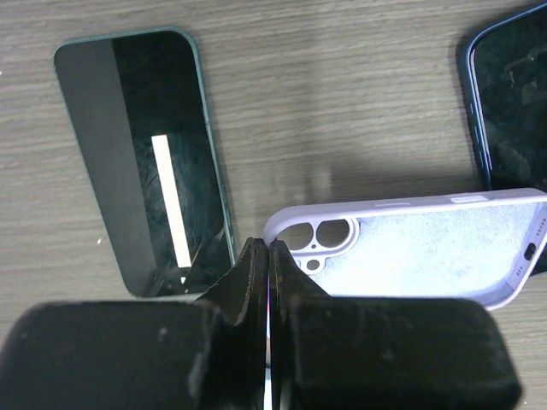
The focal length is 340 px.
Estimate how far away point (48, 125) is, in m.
0.178
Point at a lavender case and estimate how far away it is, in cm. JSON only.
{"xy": [462, 245], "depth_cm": 17.2}
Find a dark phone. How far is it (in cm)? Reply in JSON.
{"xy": [132, 87], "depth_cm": 16.4}
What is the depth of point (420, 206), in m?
0.149
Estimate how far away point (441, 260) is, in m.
0.174
